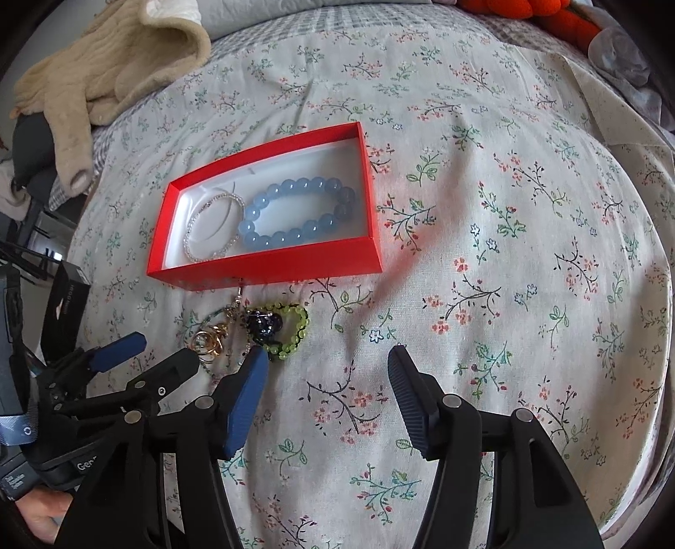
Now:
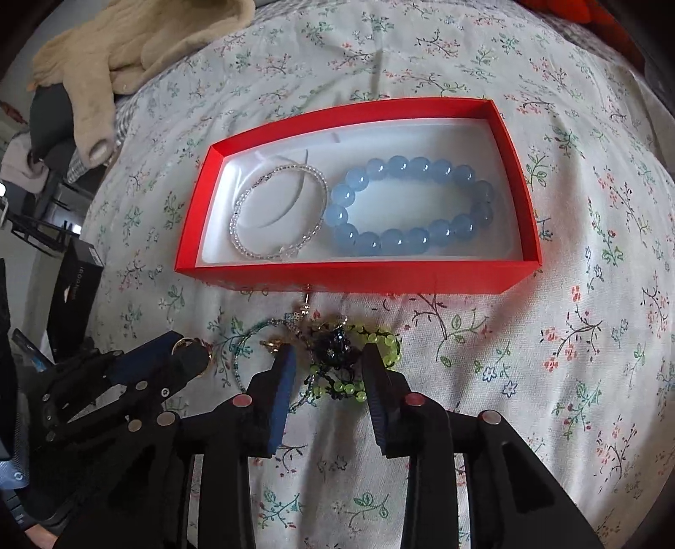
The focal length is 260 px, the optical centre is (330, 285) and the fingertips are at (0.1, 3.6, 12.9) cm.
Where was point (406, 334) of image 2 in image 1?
[306, 309]
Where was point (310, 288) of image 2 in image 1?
[242, 283]
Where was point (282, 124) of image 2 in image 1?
[218, 164]
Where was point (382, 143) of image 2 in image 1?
[283, 170]
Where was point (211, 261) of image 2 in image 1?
[172, 267]
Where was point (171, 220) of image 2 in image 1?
[145, 241]
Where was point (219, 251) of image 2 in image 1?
[177, 259]
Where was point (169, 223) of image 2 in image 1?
[143, 244]
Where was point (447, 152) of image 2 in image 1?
[326, 169]
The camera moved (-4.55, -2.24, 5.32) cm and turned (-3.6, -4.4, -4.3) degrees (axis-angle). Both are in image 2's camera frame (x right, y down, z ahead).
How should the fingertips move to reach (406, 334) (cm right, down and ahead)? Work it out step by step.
In image 1: (306, 309)
Lens distortion: small
Without the rotation = (306, 309) rotated by (3.6, 4.4, 4.3) degrees = (325, 291)
Shift in x = 325 − 406 = -81 px
Pixels from centre = 325 − 330 = -5 px
Depth = (focal length × move right − pixels from centre × move ahead) ÷ shift = (260 × (-4.55) − (-5) × 5.32) ÷ (-81) = (-1183 − (-26.6)) ÷ (-81) = -1156.4 ÷ (-81) = 14.3 cm
Right of the camera ≈ 4.3 cm
Down from the camera ≈ 2.8 cm
From the fingertips = (right, down, depth) − fingertips = (4.3, 2.8, 14.3) − (0.1, 3.6, 12.9) = (4.2, -0.8, 1.4) cm
If I closed now, would that point be between the fingertips? maybe
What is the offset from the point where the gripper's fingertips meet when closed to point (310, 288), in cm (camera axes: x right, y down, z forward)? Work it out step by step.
In image 1: (242, 283)
Lens distortion: too large to triangulate
Estimated depth ≈ 14.9 cm
Right of the camera = (x − centre x) × depth ÷ focal length = (310 − 330) × 14.9 ÷ 260 = -1.1 cm
Down from the camera = (y − centre y) × depth ÷ focal length = (288 − 285) × 14.9 ÷ 260 = 0.2 cm
From the fingertips = (right, down, depth) − fingertips = (-1.1, 0.2, 14.9) − (0.1, 3.6, 12.9) = (-1.2, -3.4, 2.0) cm
If I closed now, would that point be between the fingertips? no
